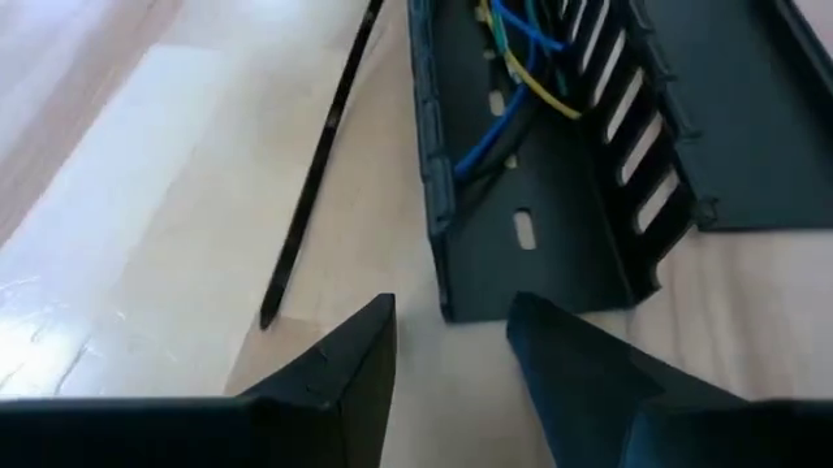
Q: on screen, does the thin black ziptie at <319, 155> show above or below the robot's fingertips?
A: above
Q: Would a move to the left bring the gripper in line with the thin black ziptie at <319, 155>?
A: yep
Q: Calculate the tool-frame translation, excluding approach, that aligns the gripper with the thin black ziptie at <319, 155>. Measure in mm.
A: left 43 millimetres / up 34 millimetres
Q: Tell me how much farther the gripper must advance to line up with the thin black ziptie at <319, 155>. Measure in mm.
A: 40 millimetres
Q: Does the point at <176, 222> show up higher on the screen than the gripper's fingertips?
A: yep
